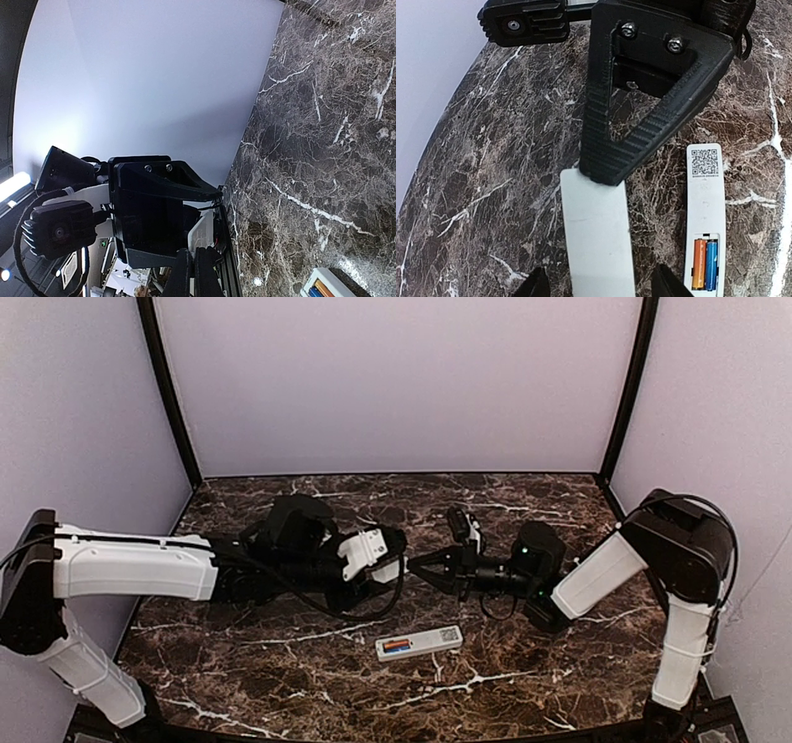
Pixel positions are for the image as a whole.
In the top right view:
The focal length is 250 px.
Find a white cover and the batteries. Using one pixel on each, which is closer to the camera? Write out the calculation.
White cover: at (598, 239), depth ≈ 8.7 cm
Batteries: at (706, 264), depth ≈ 18.2 cm
Compare the depths: 8.7 < 18.2
Answer: white cover
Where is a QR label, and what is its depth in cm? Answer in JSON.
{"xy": [704, 163], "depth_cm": 22.1}
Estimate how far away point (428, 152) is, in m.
0.428
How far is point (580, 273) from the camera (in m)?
0.084
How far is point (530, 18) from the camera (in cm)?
12.6
